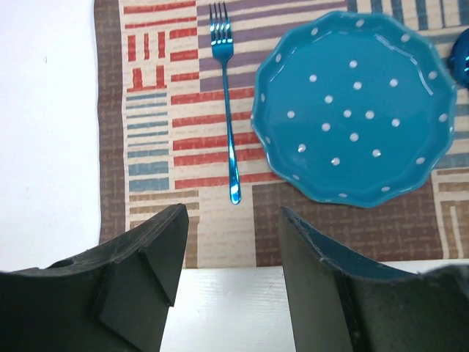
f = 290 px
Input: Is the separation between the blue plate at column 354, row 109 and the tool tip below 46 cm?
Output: yes
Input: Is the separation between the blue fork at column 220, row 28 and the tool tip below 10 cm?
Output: no
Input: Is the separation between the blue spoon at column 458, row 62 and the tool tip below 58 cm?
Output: yes
